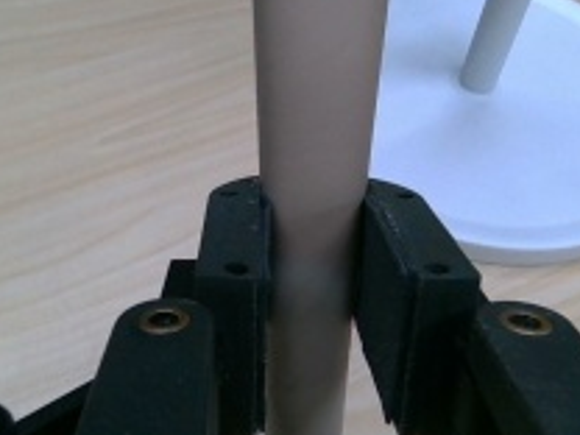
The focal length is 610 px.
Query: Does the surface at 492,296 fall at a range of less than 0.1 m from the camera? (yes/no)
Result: no
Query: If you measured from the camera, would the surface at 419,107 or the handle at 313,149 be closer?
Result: The handle at 313,149 is the nearer one.
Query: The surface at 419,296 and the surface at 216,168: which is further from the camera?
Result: The surface at 216,168 sits farther back.
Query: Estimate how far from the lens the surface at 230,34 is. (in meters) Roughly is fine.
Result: It's about 0.34 m away.
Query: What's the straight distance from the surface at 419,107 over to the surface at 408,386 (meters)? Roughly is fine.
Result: Close to 0.24 m.
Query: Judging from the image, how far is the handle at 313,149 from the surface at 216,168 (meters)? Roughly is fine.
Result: roughly 0.20 m
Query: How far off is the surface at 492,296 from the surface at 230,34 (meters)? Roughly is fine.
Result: About 0.20 m, straight-line.
